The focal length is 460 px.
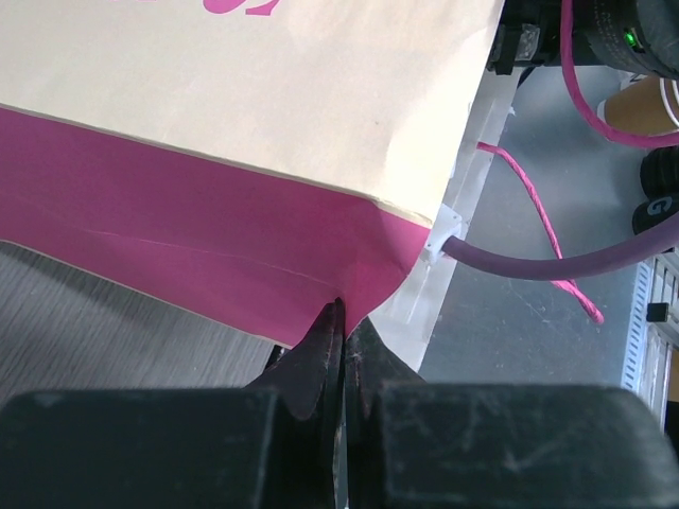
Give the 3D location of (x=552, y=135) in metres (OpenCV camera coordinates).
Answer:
(0.275, -0.154, 0.584)

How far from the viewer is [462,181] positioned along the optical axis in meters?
0.480

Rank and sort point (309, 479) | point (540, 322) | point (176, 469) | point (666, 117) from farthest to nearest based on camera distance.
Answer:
point (666, 117) > point (540, 322) > point (309, 479) > point (176, 469)

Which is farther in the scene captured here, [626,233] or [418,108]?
[626,233]

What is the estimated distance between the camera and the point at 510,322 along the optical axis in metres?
0.496

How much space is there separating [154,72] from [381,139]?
67mm

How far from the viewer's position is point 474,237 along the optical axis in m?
0.484

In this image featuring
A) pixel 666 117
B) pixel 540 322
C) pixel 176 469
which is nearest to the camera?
pixel 176 469

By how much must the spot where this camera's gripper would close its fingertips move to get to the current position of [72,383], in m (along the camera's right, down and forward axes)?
(-0.162, 0.059, 0.129)

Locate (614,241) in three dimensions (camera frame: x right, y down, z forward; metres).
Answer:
(0.387, -0.019, 0.632)

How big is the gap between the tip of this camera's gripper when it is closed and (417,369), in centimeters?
28.8

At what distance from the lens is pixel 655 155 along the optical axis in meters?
0.686

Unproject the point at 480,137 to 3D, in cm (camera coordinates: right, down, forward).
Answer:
(15.6, -13.0, 50.4)

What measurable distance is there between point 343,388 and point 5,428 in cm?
6.9

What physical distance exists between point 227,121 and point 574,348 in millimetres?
559

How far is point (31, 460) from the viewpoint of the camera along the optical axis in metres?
0.031

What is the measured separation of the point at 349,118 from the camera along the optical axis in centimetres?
11.7

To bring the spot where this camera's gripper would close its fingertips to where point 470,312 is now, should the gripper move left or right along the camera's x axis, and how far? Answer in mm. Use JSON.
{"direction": "right", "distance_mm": 133}

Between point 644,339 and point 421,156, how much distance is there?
2.256ft

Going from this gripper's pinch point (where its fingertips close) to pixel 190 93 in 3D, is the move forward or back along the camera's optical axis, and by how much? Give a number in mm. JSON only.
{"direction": "back", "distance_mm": 27}

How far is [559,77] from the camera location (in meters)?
0.612

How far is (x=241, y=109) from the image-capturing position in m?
0.118

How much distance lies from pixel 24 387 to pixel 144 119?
22.5 centimetres

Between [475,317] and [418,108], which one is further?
[475,317]

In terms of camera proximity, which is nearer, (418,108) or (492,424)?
(492,424)

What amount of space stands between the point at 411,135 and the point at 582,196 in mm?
578

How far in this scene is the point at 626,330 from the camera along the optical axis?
620mm
